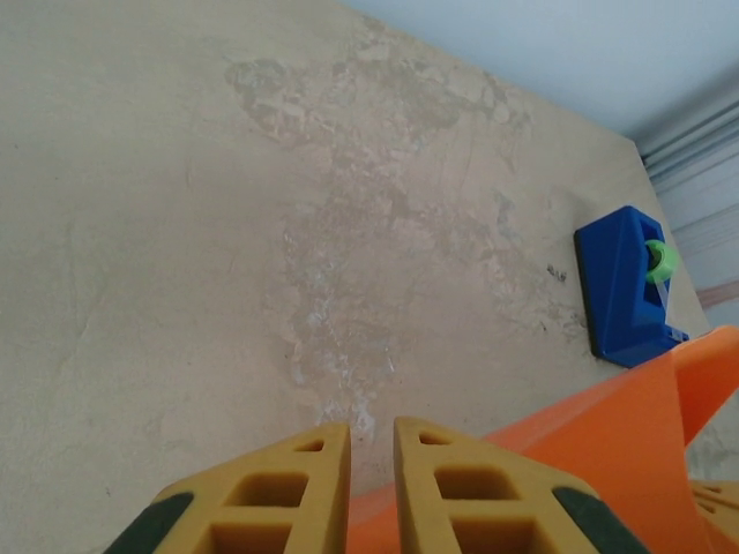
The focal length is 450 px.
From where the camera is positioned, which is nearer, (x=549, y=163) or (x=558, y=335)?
(x=558, y=335)

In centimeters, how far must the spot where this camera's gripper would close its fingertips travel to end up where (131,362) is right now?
18.2

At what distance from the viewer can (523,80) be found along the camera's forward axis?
647 mm

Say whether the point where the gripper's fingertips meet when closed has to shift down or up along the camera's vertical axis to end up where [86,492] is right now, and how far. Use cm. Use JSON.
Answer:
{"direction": "down", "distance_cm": 6.4}

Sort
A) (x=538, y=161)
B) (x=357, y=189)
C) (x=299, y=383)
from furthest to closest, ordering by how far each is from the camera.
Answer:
1. (x=538, y=161)
2. (x=357, y=189)
3. (x=299, y=383)

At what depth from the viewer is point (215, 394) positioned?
245 millimetres

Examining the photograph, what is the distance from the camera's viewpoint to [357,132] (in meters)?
0.39

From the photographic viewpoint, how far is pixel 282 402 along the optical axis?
0.26 meters

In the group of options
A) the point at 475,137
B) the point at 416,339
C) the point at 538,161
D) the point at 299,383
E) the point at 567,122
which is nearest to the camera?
the point at 299,383

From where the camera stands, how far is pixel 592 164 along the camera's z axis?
613mm

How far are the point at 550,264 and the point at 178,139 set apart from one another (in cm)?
36.5

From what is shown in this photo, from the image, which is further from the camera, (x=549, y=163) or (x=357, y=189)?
(x=549, y=163)

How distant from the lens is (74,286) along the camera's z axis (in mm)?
229

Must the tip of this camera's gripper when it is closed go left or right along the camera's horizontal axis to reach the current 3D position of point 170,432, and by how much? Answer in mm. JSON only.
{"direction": "left", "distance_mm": 99}

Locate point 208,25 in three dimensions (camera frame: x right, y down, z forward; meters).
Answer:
(-0.120, -0.191, 0.342)

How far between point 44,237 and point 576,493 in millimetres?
262

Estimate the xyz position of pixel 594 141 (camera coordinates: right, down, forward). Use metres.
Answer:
(0.332, -0.192, 0.646)

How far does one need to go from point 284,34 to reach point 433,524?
41.4cm

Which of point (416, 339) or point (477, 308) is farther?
point (477, 308)

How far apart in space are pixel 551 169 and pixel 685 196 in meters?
0.36

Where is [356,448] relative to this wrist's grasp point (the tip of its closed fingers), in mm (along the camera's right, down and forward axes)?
(-6, 73, 182)

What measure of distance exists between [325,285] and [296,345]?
49 mm

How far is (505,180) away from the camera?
0.48 m

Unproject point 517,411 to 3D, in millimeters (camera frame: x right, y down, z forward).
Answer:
(123, 110, 360)

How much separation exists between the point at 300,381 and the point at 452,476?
212 mm

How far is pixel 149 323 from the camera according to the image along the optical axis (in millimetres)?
241

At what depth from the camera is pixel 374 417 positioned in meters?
0.29
